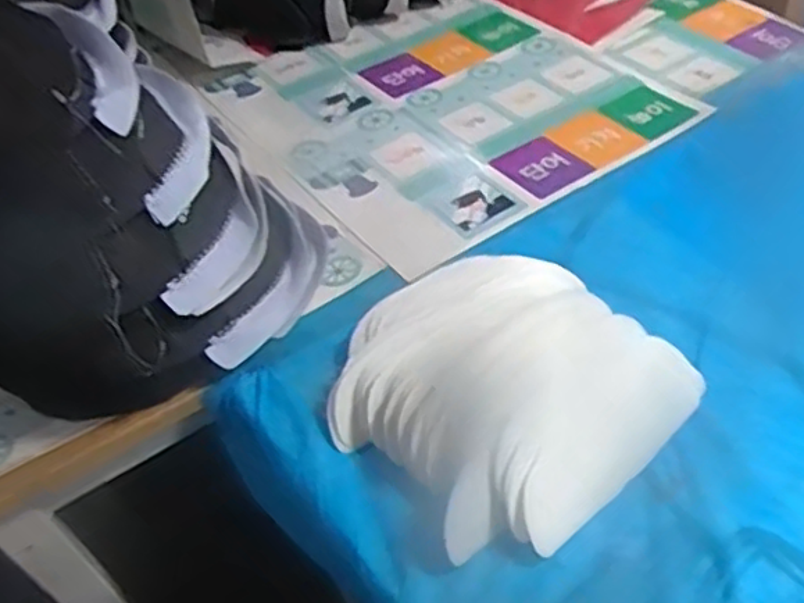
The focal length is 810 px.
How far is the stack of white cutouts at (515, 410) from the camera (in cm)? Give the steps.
Opposite edges: (448, 560), (670, 343)
Physical size ~ 22.8 cm
Size in pixels = sqrt((670 - 448)**2 + (560 - 343)**2) = 310 px
Depth = focal length * physical size / size in pixels = 810 * 22.8 / 310 = 59.6 cm
